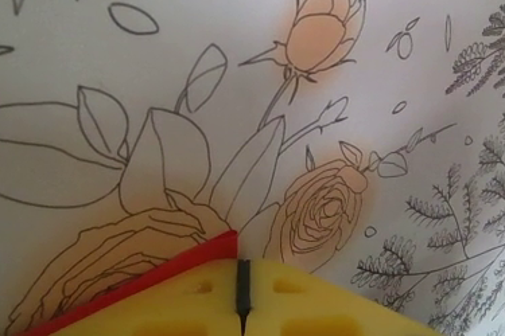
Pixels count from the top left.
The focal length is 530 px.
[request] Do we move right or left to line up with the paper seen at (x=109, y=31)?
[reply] Hmm, left.
